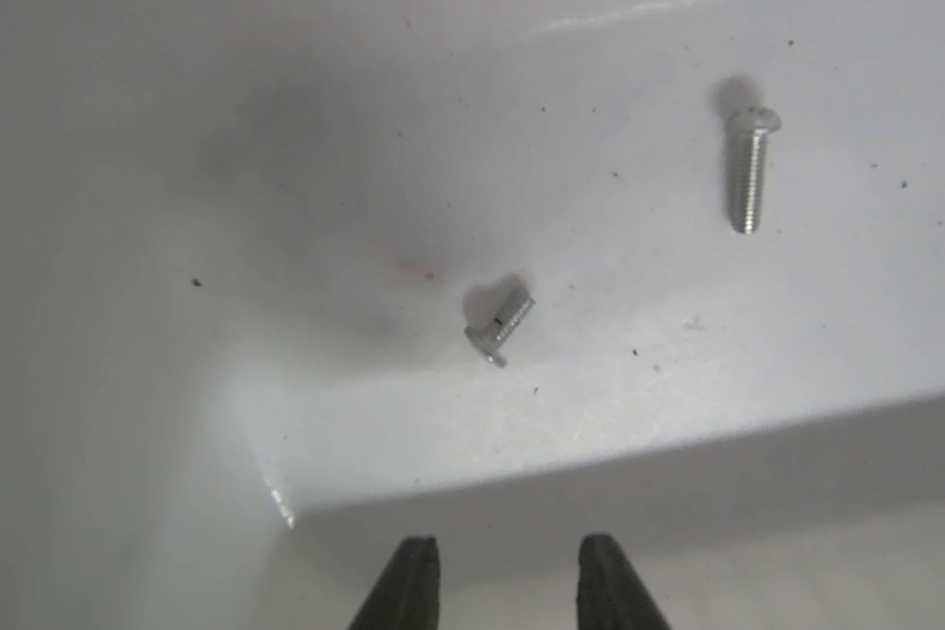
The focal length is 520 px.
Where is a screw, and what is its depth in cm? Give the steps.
Position in the image: (488, 338)
Edge pixels: (479, 351), (530, 310)
Size in the image = √((530 - 479)² + (351 - 310)²) = 65 px
Physical size ≈ 1.4 cm
Distance from the camera = focal length × physical size / size in the image = 520 × 1.4 / 65 = 11.2 cm
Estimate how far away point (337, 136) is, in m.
0.096
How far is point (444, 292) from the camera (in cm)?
10.6
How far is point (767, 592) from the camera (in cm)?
13.3
